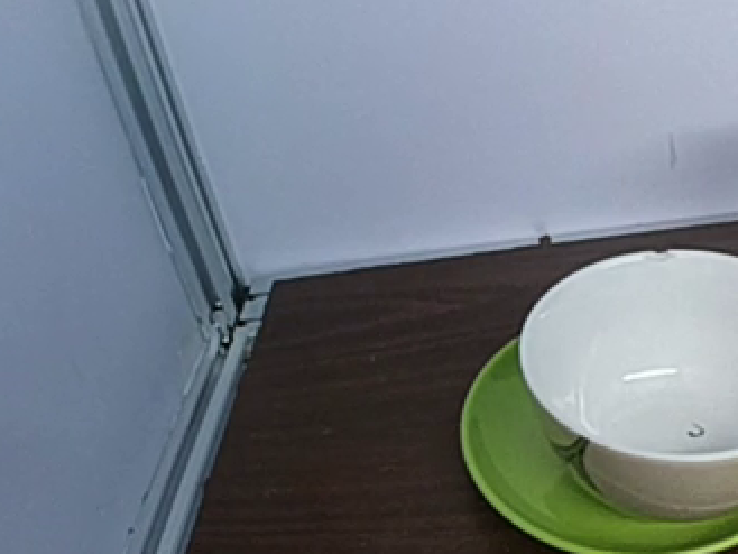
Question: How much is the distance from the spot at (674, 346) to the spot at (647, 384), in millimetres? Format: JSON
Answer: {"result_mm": 20}

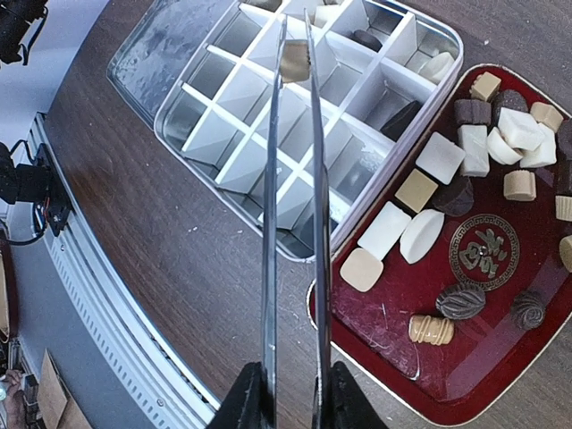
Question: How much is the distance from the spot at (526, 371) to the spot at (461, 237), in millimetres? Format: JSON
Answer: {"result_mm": 127}

